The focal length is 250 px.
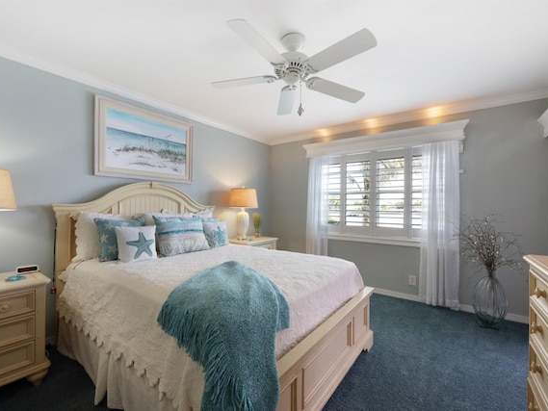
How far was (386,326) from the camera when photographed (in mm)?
2584

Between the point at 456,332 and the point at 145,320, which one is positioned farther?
the point at 456,332

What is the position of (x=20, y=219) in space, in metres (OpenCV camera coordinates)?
(-2.11, 0.12, 2.18)

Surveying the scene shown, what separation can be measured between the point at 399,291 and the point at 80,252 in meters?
3.69

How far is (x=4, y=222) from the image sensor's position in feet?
6.90

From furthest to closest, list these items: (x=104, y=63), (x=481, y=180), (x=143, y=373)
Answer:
(x=481, y=180)
(x=104, y=63)
(x=143, y=373)

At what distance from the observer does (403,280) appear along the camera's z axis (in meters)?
3.39

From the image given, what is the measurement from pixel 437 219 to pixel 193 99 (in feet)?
10.9

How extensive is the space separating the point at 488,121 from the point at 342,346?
9.90ft

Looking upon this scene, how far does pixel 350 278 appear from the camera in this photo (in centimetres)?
207

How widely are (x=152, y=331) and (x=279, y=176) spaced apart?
3.64m

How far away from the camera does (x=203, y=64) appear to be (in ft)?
7.43

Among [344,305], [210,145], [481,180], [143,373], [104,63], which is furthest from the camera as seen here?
[210,145]

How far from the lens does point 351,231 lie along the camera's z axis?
12.7 ft

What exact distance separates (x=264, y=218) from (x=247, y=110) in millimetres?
2034

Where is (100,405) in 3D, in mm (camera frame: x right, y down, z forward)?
(-1071, 1241, 1598)

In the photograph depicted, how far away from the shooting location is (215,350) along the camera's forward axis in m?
1.01

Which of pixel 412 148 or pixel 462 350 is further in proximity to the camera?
pixel 412 148

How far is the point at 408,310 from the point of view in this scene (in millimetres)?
2973

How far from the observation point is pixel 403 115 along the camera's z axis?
333 cm

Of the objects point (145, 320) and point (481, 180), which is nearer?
point (145, 320)

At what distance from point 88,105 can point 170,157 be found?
0.94 meters

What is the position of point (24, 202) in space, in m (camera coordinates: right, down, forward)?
(-2.10, -0.03, 2.20)
